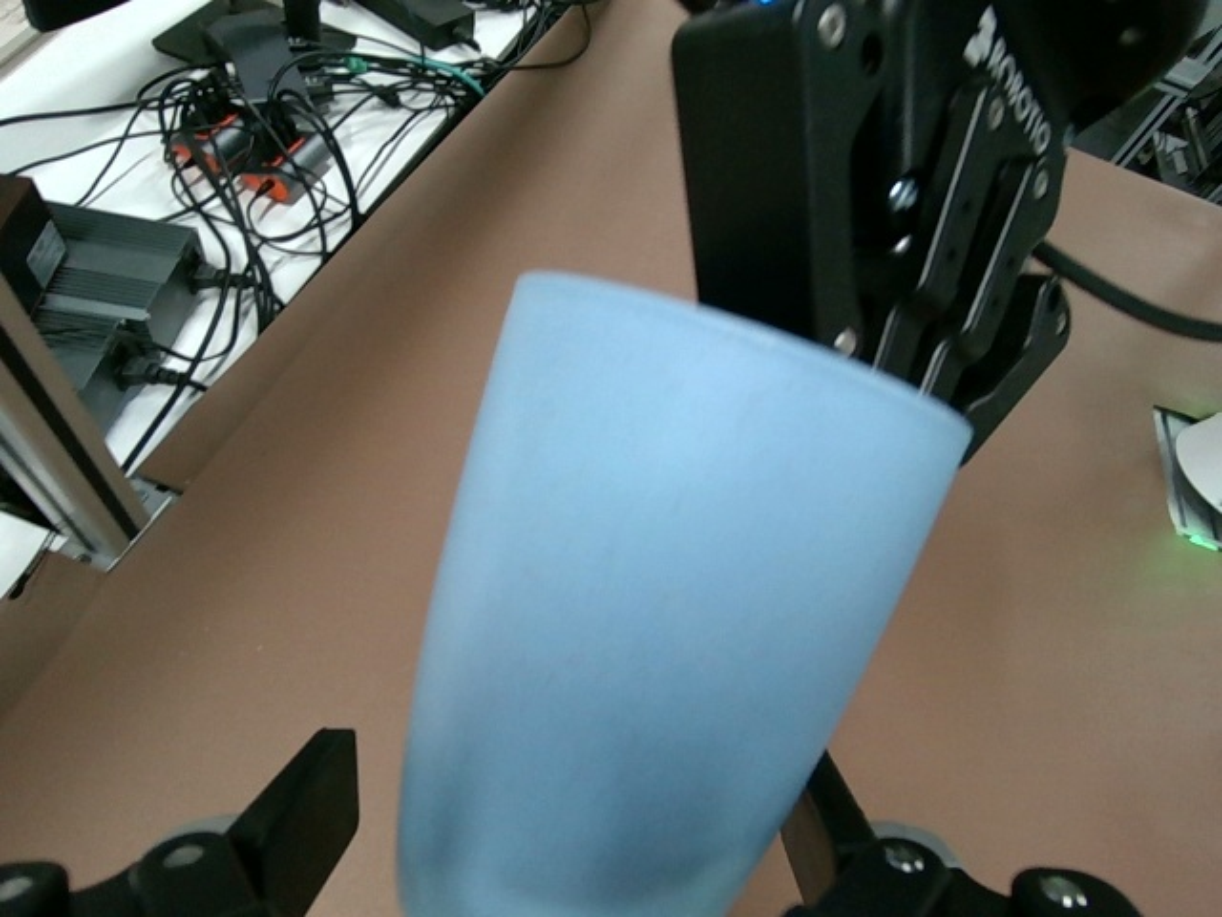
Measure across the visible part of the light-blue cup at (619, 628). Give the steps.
True span ≈ 6.4 cm
Edge pixels: (437, 578), (849, 693)
Apparent span = √((849 − 437)² + (693 − 578)²) = 428 px
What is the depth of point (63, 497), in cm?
46.0
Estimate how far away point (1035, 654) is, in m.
0.661
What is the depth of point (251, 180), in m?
0.753
